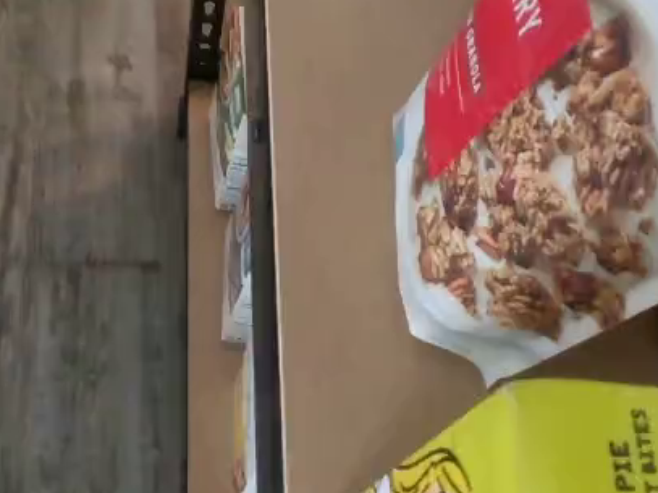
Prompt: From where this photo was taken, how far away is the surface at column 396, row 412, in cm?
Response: Roughly 34.1 centimeters.

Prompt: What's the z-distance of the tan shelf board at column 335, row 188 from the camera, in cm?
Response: 37.6 centimeters.

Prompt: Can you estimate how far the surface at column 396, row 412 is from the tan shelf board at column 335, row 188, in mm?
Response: Close to 91 millimeters.

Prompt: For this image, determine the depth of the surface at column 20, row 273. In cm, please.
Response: Estimated at 109.5 centimeters.

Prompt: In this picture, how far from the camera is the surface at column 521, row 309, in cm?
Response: That's 30.8 centimeters.

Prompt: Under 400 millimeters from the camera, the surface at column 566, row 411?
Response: Yes

